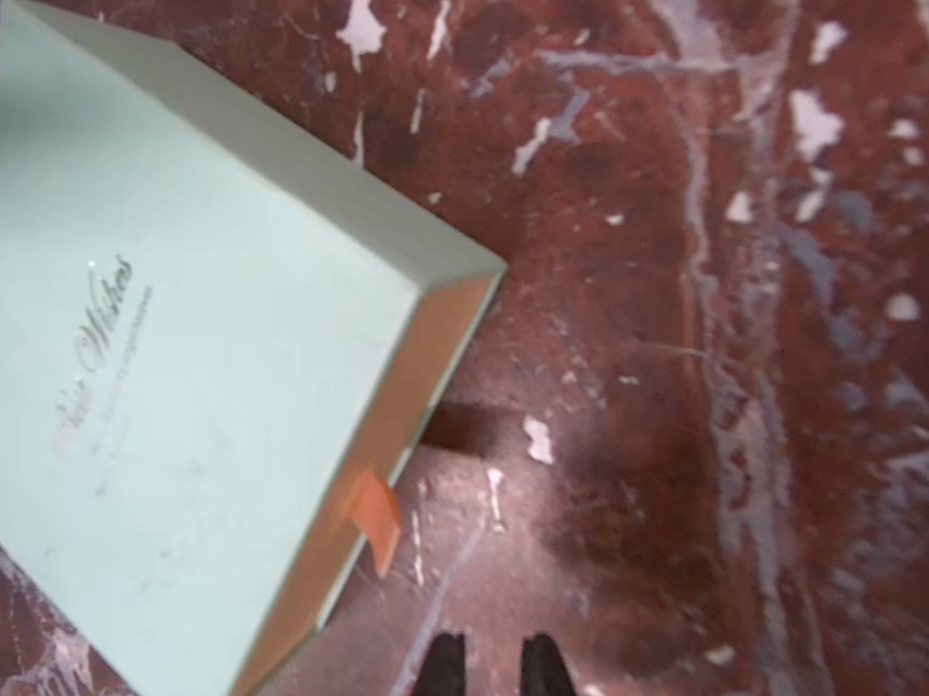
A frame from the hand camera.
| measured fingertip distance to the box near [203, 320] | 67 millimetres |
| hand lateral shift for the marble | right: 58 millimetres |
| jaw tips to the marble forward along the gripper's axis | 35 millimetres |
